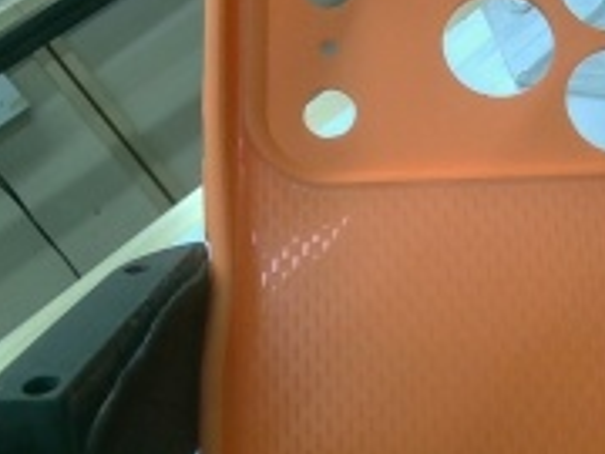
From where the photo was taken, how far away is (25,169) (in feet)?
4.808

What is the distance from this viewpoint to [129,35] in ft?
4.927

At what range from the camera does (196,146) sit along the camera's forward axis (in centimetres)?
161.6

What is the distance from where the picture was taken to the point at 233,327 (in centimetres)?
9.4

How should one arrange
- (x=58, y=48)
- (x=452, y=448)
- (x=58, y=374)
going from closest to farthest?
(x=58, y=374), (x=452, y=448), (x=58, y=48)

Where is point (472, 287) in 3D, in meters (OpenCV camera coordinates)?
(0.022, 0.008, 0.092)

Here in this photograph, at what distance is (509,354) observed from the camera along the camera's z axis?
89 mm

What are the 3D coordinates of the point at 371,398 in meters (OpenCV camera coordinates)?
(0.009, 0.021, 0.091)

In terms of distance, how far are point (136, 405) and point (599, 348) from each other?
55mm

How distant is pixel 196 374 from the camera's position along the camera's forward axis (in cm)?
8.9

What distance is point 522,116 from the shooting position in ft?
0.315

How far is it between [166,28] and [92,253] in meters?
0.477

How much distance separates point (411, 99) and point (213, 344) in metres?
0.042

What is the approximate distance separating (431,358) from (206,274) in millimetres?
30

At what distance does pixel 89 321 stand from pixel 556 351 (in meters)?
0.054

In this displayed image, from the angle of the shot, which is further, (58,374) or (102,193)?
(102,193)

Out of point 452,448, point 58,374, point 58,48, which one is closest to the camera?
point 58,374

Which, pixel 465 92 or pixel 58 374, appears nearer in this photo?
pixel 58 374

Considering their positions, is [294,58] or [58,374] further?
[294,58]

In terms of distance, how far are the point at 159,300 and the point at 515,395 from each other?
0.044 meters

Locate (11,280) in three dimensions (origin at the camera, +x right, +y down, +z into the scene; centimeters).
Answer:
(-54.3, 10.4, 149.1)

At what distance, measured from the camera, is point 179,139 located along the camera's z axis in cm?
159.4

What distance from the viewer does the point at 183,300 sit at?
8.6 centimetres
